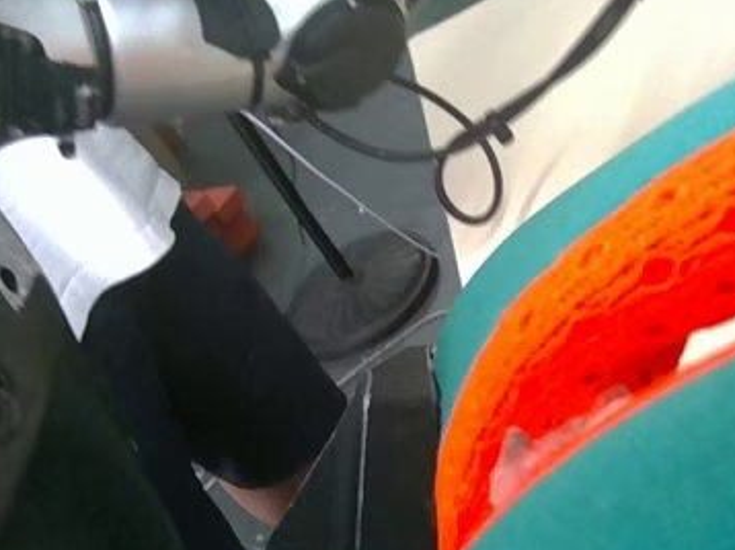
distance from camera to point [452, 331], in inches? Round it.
Roughly 3 in.
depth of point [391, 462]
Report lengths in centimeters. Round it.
I'd estimate 7 cm.
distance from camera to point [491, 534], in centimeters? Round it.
Roughly 6 cm from the viewpoint.
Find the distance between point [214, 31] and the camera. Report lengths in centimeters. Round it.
It's about 35 cm away.
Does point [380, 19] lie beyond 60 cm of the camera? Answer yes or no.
no
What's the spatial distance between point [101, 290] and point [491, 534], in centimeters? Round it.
Approximately 56 cm.
